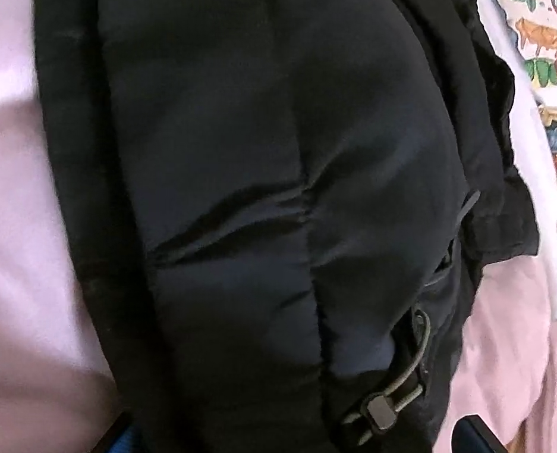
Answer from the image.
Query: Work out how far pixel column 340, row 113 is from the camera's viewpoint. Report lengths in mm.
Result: 86 mm
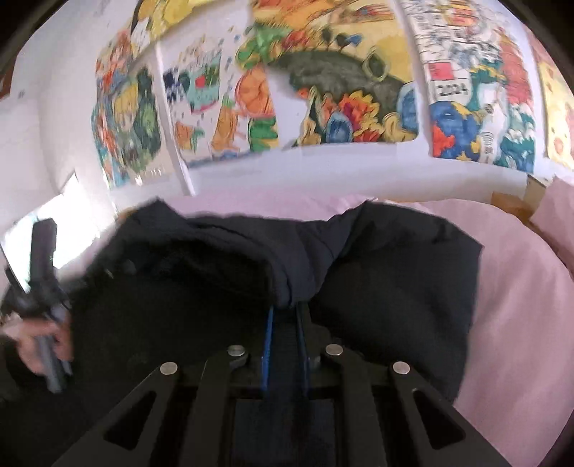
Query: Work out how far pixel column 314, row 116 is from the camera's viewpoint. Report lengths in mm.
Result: 342 mm
